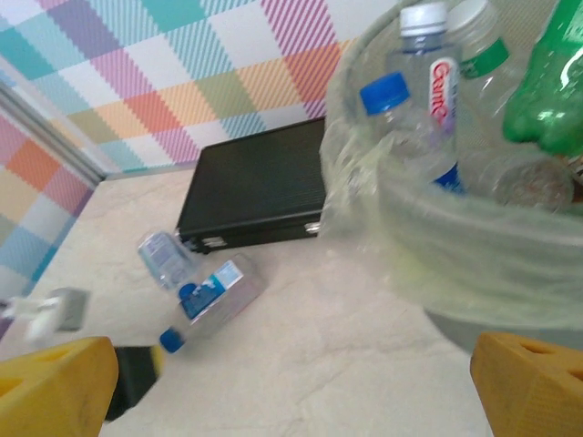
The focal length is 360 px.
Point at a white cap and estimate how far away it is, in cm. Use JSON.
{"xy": [424, 18], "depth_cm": 24.8}
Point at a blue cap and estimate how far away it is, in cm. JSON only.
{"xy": [383, 95], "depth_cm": 23.3}
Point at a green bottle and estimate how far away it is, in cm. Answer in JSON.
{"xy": [543, 116], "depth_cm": 25.1}
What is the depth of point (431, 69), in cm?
25.4
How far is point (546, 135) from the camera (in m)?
0.25
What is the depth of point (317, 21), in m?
0.49
